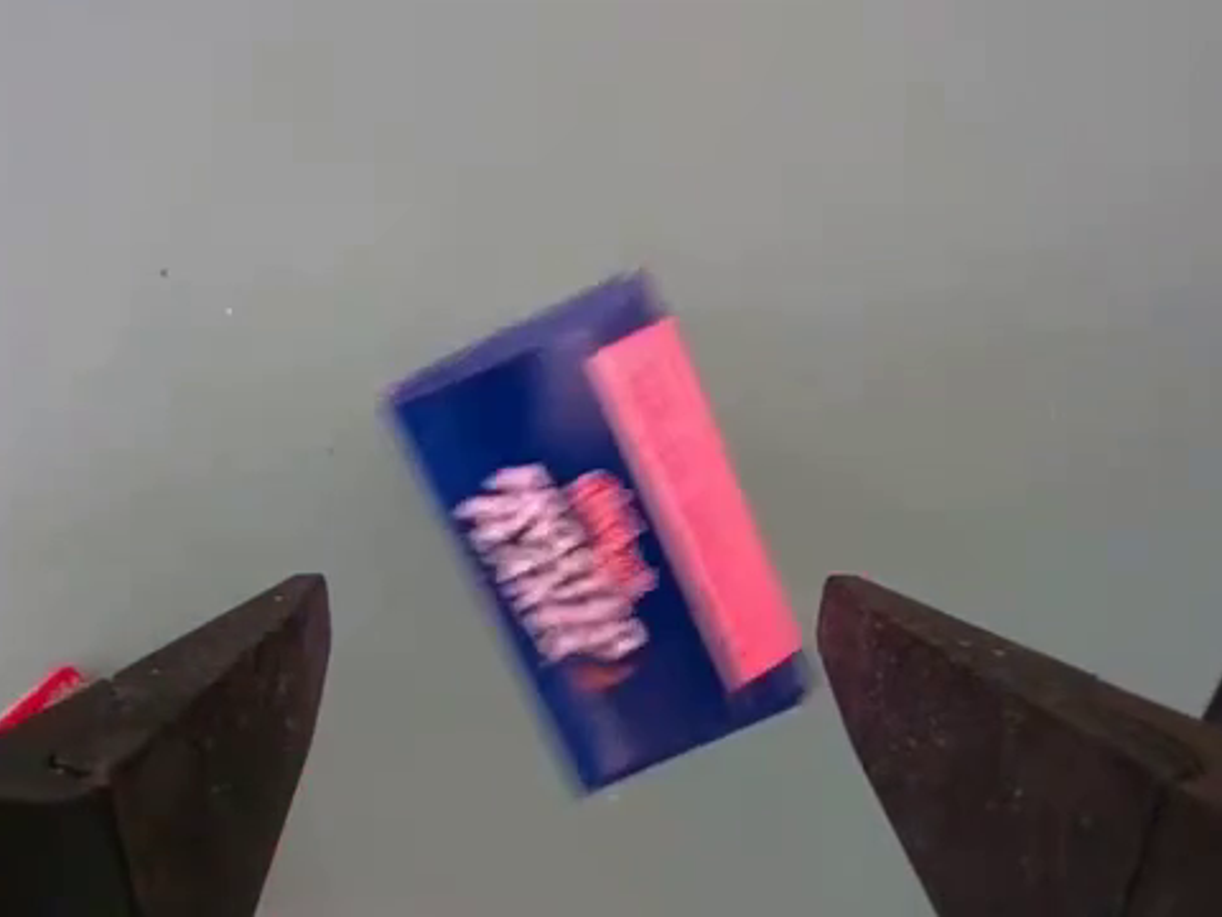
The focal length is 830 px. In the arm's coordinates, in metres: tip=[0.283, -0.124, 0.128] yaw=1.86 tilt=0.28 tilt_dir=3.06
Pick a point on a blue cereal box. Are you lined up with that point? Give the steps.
Blue cereal box: at (556, 419)
Spot straight below the gripper: (564, 589)
Gap right in the picture ≈ -0.001 m
Gap up in the picture ≈ 0.025 m
Picture right, in the arm's axes = (cos(yaw), sin(yaw)) = (cos(1.86), sin(1.86)) = (-0.285, 0.958)
Picture up, in the arm's axes = (-sin(yaw), cos(yaw)) = (-0.958, -0.285)
Move = gap right × picture right + gap up × picture up = -0.001 × (-0.285, 0.958) + 0.025 × (-0.958, -0.285) = (-0.024, -0.008) m
Goal = tip + move = (0.283, -0.124) + (-0.024, -0.008) = (0.259, -0.132) m
Length of the move = √((-0.024)² + (-0.008)²) = 0.025 m
Lined up (within 0.02 m)? 0.025 ≥ 0.02, so no
